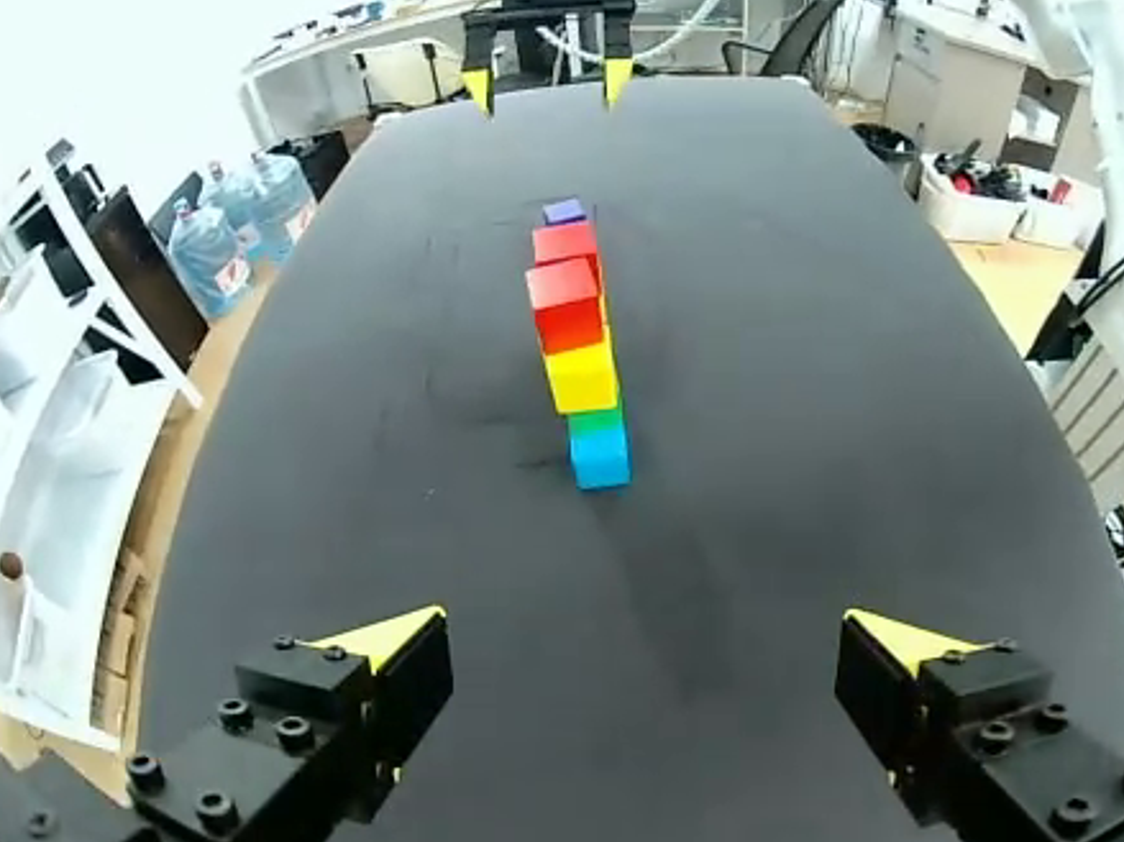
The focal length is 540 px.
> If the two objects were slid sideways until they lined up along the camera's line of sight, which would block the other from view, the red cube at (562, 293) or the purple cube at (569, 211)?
The red cube
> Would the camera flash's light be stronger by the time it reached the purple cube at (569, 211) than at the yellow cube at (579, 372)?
No
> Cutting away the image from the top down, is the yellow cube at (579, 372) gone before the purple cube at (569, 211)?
No
